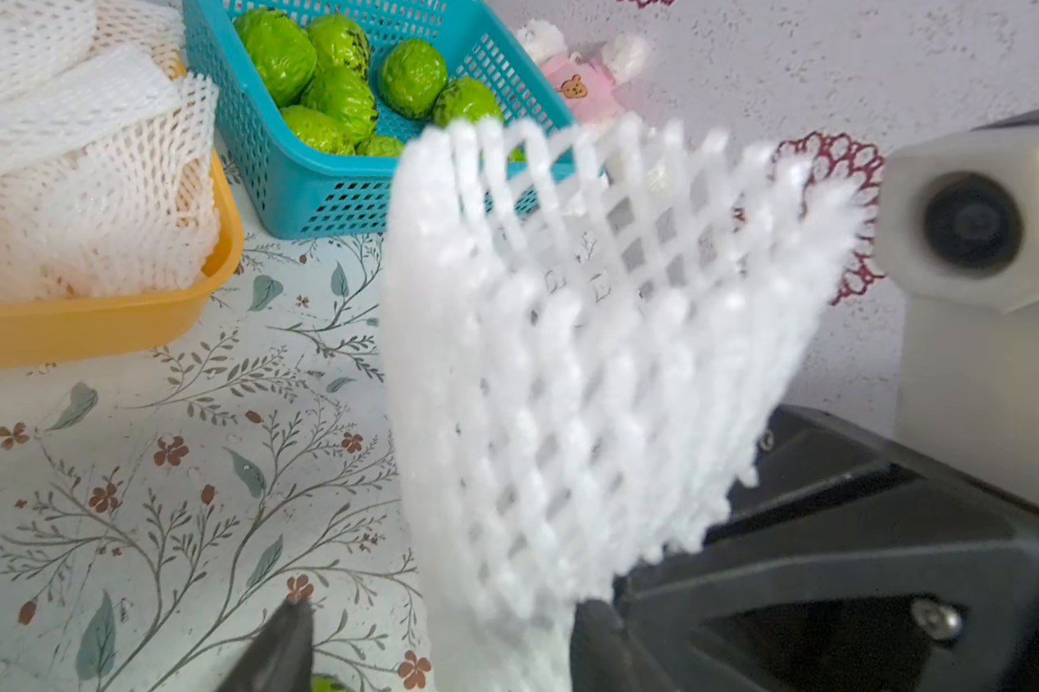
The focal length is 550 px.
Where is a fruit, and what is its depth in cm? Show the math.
Pixel: (415, 74)
Opposite edges: (384, 60), (439, 93)
Apparent size = √((439 - 384)² + (93 - 60)²) = 64 px
True size ≈ 6.1 cm
Depth = focal length · true size / apparent size = 550 · 6.1 / 64 = 52.4 cm
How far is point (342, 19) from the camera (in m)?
0.49
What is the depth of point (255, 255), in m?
0.38
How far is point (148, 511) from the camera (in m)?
0.27
